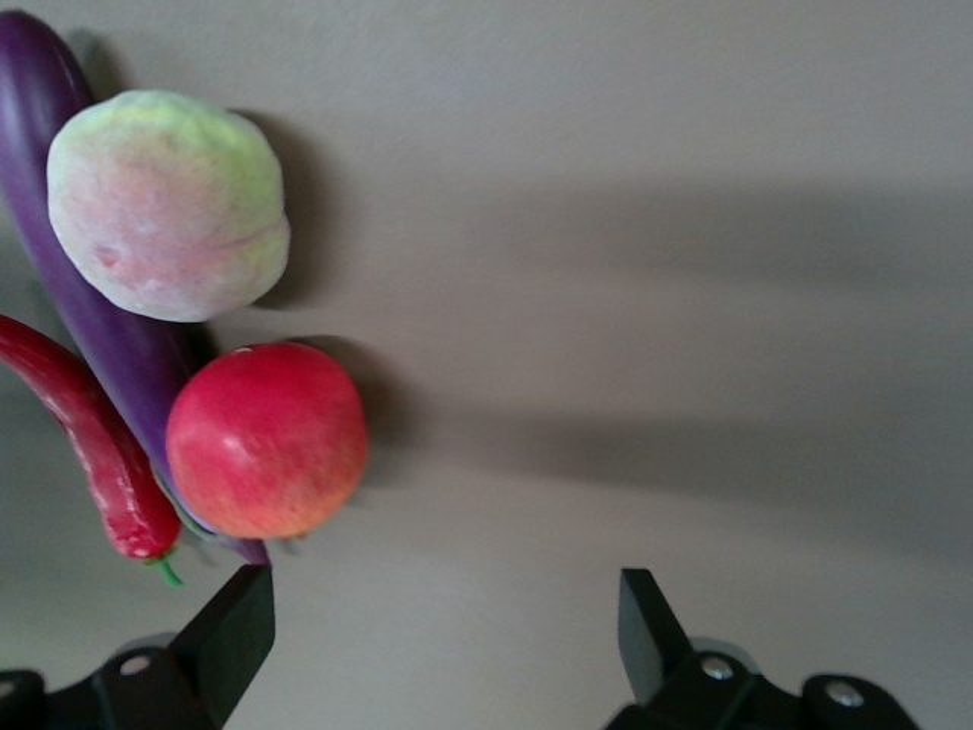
Query: To grasp the pomegranate @ (266, 440), what opening width is needed? Use mm.
Result: 74 millimetres
Query: Compare the depth of the eggplant @ (91, 304) and the chili @ (91, 441); which is closer to the camera?
Result: the eggplant
Query: Find the distance between the pomegranate @ (266, 440) and the camera. Use mm.
Result: 211 millimetres
